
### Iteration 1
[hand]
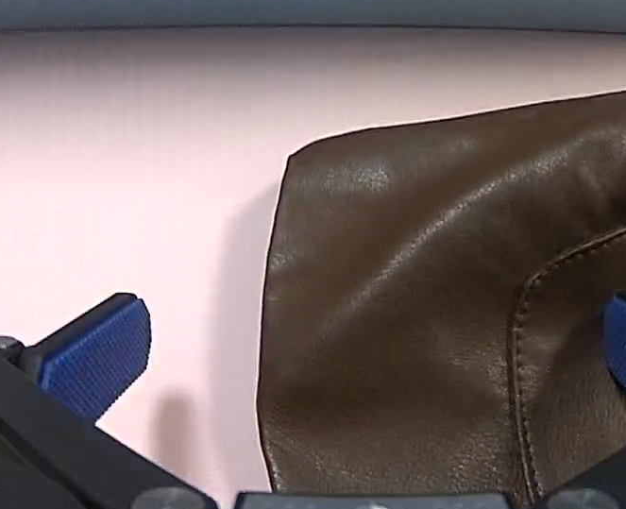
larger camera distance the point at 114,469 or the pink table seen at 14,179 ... the pink table seen at 14,179
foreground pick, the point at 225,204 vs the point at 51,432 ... the point at 51,432
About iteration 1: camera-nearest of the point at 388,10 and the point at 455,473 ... the point at 455,473

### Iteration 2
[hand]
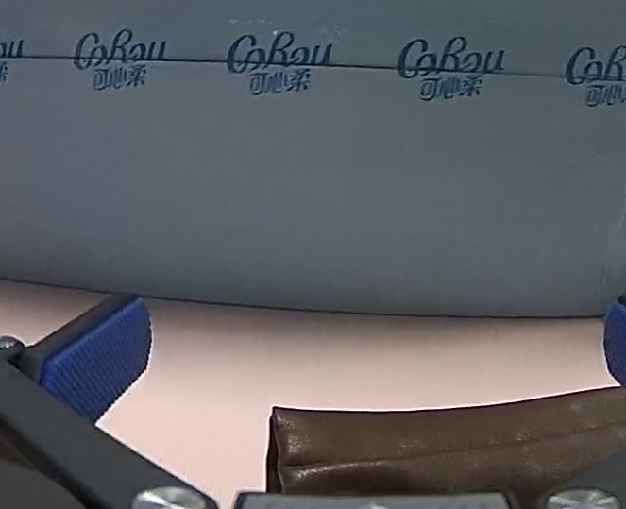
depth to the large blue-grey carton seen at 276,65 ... 14 inches

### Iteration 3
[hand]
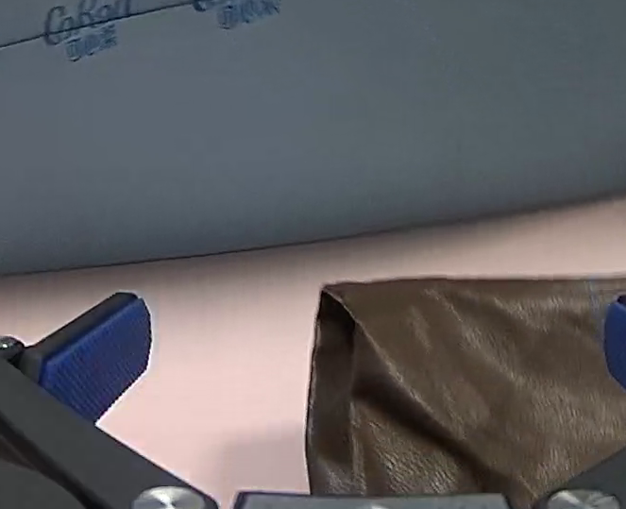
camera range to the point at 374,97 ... 14 inches
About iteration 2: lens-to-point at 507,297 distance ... 16 inches

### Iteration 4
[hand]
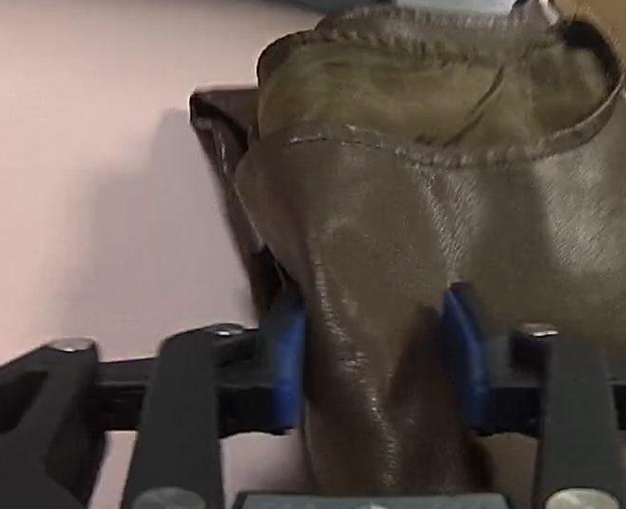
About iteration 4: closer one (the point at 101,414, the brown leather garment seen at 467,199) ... the point at 101,414
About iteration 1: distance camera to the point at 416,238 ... 6 inches
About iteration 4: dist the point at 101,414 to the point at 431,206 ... 4 inches
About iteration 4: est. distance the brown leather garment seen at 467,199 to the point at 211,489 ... 5 inches
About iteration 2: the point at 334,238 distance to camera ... 16 inches
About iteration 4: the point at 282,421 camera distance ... 4 inches
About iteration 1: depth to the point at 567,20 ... 11 inches
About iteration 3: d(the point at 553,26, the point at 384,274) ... 6 inches
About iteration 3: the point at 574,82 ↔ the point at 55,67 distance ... 11 inches
